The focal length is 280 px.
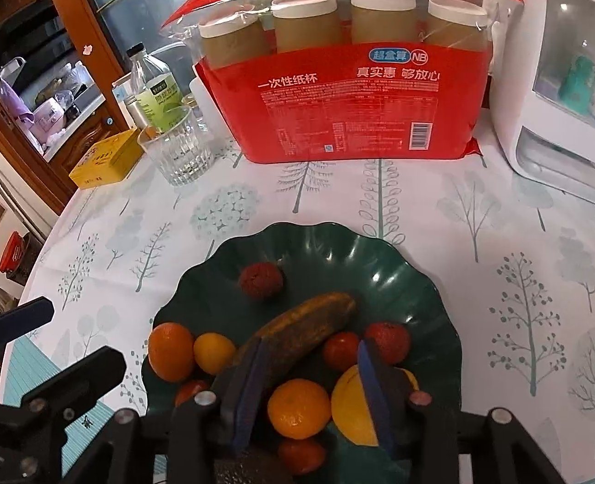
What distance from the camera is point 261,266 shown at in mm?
219

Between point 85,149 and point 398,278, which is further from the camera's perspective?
point 85,149

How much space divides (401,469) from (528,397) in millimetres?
116

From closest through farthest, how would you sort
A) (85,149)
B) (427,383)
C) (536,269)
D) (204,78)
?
(427,383)
(536,269)
(204,78)
(85,149)

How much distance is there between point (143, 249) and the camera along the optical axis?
307mm

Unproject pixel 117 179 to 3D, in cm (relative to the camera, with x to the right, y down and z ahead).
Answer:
(-32.6, -12.1, 42.5)

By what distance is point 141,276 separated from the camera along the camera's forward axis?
284 mm

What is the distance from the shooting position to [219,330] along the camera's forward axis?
219 millimetres

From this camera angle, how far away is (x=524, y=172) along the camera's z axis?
0.243m

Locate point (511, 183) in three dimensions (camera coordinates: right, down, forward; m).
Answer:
(0.243, -0.075, 0.249)

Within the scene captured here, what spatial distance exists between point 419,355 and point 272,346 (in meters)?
0.101

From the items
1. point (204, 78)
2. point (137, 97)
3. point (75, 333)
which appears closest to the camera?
point (204, 78)

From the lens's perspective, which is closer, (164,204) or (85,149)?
(164,204)

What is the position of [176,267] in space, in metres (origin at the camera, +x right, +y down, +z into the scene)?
(-0.128, 0.024, 0.278)

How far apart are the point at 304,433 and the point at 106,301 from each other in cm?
27.9

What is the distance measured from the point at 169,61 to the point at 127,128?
0.222 metres

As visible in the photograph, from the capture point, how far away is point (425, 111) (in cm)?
23.2

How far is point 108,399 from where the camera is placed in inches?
8.11

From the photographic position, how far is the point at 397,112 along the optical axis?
242 mm

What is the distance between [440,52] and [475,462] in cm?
26.5

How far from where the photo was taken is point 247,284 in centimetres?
21.5

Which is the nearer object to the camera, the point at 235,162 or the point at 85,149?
the point at 235,162

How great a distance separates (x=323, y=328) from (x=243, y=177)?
0.225 meters
